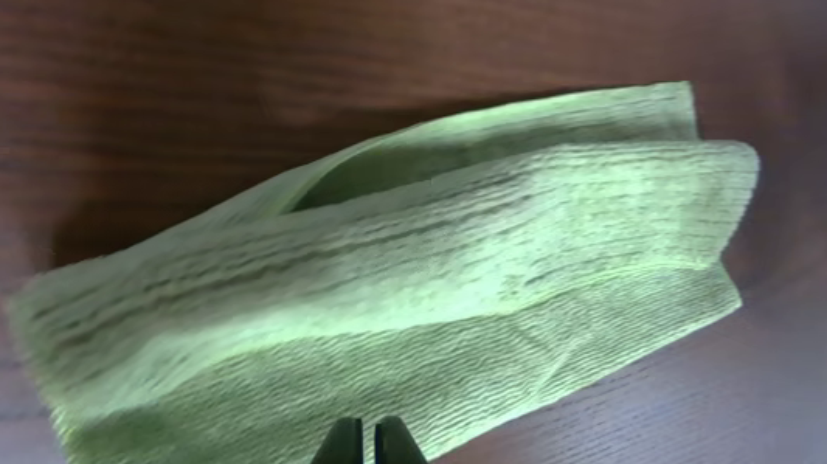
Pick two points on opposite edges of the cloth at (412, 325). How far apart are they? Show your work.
True size ≈ 11.3 cm
Endpoints: (339, 153), (462, 443)
Apparent size = √((462 - 339)² + (443 - 153)²) = 315 px
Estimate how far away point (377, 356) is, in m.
0.174
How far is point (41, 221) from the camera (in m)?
0.137
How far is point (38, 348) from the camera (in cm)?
11.4
